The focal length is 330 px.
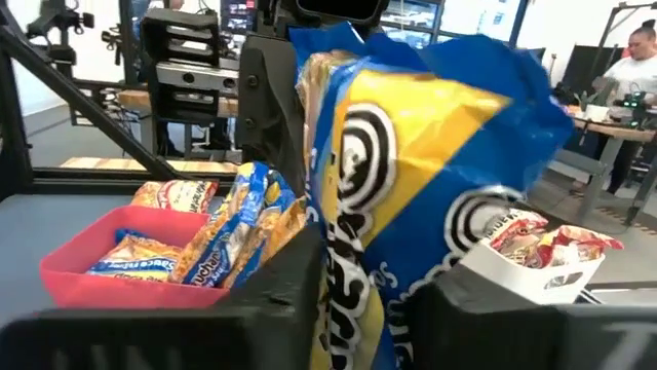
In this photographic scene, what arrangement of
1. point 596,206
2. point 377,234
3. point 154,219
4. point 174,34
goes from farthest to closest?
point 596,206 → point 154,219 → point 174,34 → point 377,234

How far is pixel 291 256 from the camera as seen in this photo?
0.079m

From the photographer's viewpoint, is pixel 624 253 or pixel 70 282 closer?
pixel 70 282

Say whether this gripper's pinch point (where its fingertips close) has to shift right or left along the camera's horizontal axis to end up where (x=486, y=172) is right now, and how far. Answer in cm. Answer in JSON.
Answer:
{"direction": "right", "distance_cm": 1.7}

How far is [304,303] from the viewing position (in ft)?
0.224

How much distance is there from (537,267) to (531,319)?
34.6cm

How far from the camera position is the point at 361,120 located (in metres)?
0.065

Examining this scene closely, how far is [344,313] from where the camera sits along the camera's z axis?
3.06 inches

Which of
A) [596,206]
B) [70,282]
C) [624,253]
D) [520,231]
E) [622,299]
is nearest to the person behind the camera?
[70,282]

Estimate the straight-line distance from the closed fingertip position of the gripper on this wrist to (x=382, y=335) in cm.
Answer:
3.6

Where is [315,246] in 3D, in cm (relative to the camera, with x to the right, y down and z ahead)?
(-0.3, 1.6, 8.6)

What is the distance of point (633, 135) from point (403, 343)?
3293 millimetres

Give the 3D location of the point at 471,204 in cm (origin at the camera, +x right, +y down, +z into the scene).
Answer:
(2.6, 0.4, 5.9)

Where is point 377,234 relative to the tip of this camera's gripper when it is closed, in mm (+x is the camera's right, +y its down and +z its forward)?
(0, -8, -41)

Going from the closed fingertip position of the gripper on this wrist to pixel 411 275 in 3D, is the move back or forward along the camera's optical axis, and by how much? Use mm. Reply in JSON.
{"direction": "back", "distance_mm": 41}

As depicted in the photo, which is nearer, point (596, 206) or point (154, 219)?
point (154, 219)

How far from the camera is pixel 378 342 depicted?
0.253 ft

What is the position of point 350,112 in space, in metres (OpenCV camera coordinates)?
(0.005, -0.014, 0.066)

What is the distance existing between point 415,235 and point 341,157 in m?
0.021

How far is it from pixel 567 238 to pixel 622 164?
10.992ft

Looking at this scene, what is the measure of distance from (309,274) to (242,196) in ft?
0.706

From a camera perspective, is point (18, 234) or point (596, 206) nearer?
point (18, 234)

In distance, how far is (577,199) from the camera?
3.117 m

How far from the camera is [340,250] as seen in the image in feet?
0.243

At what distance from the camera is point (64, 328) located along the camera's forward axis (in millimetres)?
34

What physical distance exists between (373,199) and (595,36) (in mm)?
4748

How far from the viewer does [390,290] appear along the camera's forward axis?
0.072 meters
